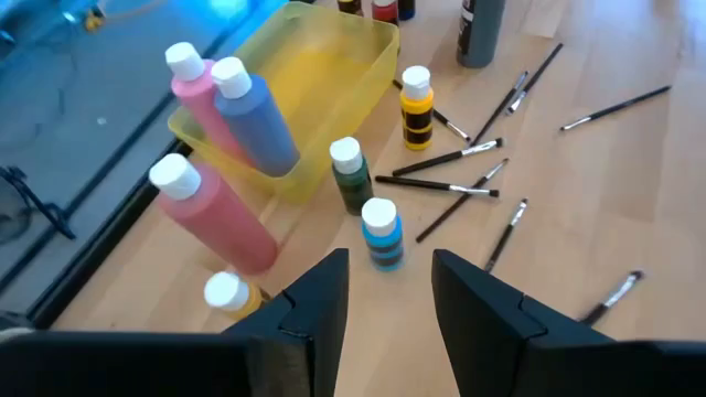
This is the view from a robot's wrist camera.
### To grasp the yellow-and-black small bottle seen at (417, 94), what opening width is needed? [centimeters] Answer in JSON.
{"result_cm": 3.2}

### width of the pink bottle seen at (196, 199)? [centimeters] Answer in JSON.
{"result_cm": 4.4}

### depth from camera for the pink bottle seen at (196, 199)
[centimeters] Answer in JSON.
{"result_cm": 26.2}

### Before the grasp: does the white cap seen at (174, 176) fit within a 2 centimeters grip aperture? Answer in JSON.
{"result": false}

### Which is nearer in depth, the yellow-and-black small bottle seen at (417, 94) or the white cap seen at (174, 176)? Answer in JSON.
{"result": "white cap"}

